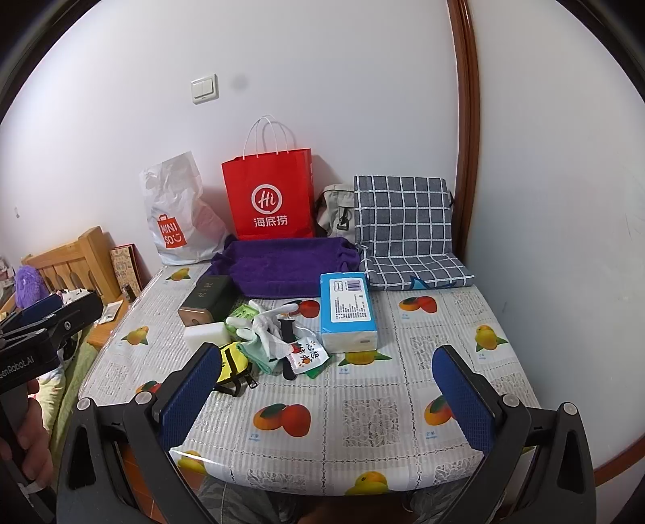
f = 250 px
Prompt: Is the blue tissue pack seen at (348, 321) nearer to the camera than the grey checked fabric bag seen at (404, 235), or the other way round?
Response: blue tissue pack

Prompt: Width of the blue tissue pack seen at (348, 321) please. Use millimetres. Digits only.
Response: 89

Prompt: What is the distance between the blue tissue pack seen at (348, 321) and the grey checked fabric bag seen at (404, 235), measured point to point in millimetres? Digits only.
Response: 332

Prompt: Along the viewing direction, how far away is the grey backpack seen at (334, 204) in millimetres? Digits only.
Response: 664

